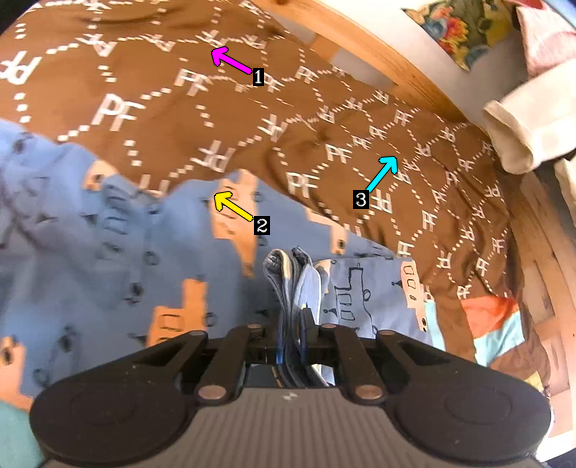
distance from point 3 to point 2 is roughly 28.1 centimeters
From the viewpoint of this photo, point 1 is 22.0 centimeters away.
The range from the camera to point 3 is 36.0 centimeters.
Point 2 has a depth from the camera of 19.5 centimeters.
